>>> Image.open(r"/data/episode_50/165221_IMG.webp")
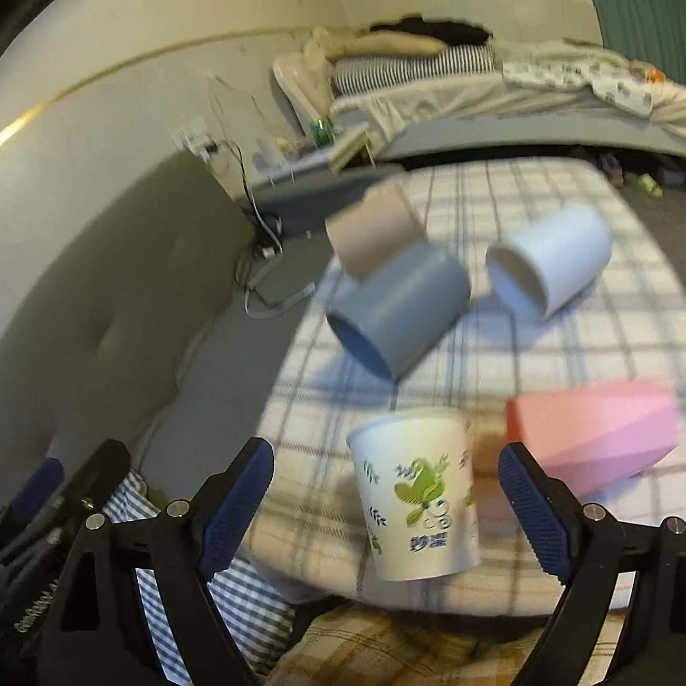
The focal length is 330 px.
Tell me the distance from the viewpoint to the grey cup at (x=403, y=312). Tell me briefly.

22.1 cm from the camera.

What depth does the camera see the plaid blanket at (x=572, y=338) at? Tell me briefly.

About 22.7 cm.

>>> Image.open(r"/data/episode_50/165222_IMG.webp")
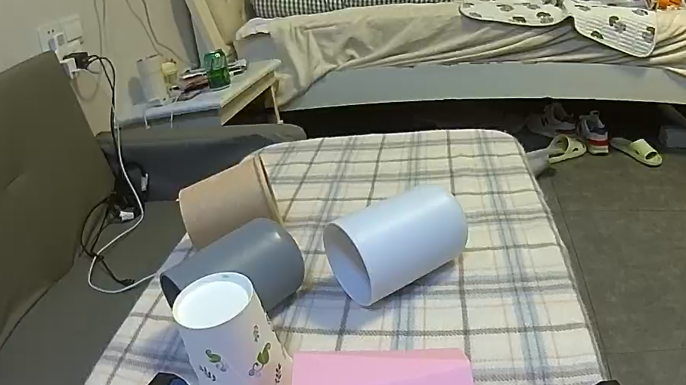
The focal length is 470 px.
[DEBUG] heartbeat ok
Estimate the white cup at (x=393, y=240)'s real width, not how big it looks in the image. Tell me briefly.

Roughly 6.7 cm.

